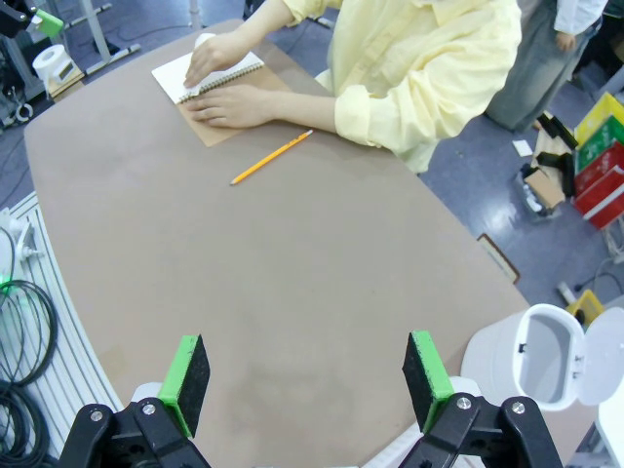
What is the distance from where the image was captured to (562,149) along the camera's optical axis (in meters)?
1.991

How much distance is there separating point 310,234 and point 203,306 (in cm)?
19.1

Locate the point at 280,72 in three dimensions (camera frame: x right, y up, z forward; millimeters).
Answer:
(-65, 358, 681)

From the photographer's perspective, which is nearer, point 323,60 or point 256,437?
point 256,437

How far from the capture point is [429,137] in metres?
0.562

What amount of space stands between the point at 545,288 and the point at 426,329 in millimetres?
1503

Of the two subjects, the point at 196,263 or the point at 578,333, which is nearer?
the point at 578,333

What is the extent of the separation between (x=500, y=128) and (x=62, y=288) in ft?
7.818

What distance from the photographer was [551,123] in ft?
6.693

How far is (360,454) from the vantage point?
0.410 m

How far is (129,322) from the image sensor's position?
45.2 cm

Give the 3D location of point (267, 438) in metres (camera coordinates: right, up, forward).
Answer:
(-0.057, -0.252, 0.410)

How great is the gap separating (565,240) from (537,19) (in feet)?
4.049

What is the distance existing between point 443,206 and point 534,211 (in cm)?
141.0

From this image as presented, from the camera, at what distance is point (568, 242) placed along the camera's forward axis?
1.687 metres

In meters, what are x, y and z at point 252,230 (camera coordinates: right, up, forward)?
(-0.090, 0.020, 0.528)

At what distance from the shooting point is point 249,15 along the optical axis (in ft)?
7.022

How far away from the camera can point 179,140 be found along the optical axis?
58.6 centimetres

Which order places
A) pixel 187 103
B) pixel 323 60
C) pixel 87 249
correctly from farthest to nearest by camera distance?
pixel 323 60 → pixel 187 103 → pixel 87 249

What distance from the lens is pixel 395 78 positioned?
61.2 cm

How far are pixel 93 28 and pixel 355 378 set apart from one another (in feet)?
7.374

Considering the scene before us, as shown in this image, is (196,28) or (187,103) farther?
(196,28)

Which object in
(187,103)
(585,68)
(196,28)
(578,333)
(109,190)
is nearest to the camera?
(578,333)
